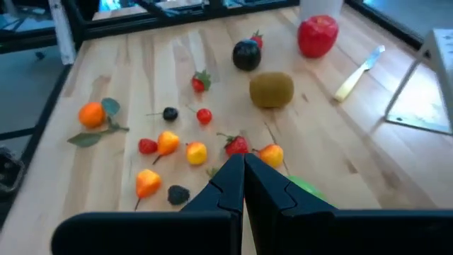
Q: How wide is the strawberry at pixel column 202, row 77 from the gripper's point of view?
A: 1.2 inches
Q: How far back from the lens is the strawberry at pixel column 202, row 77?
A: 16.2 inches
